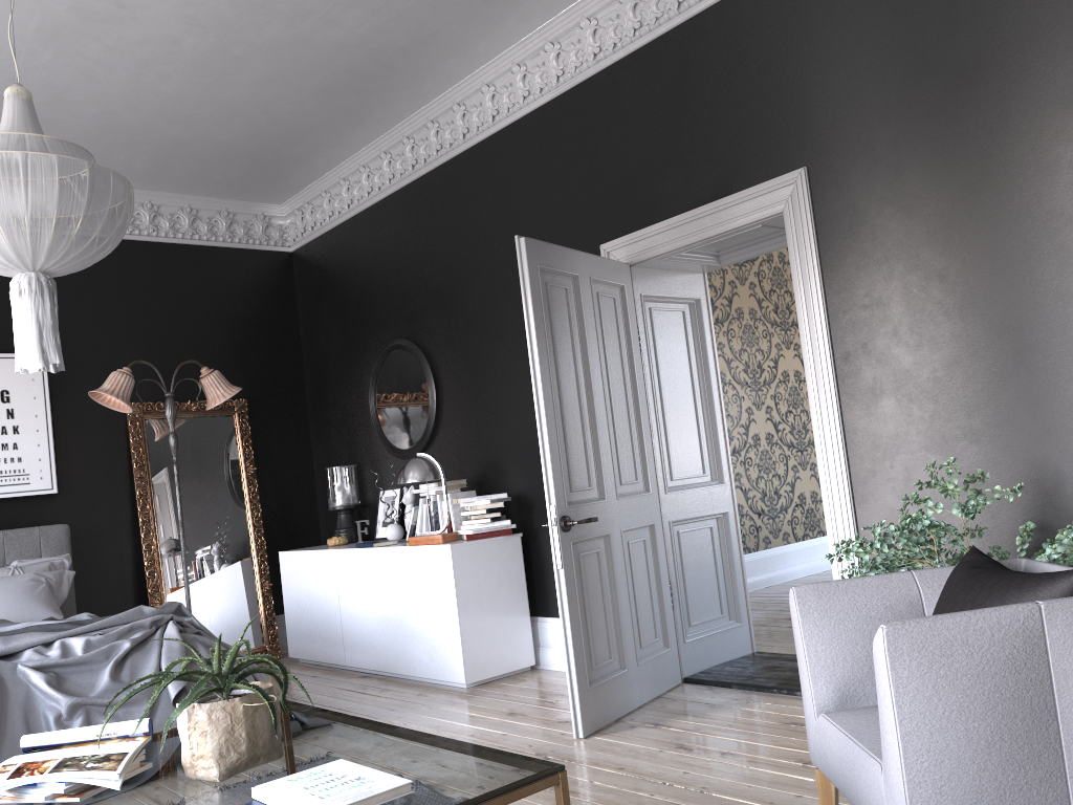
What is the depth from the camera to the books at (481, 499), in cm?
603.2
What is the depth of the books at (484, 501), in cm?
605.1
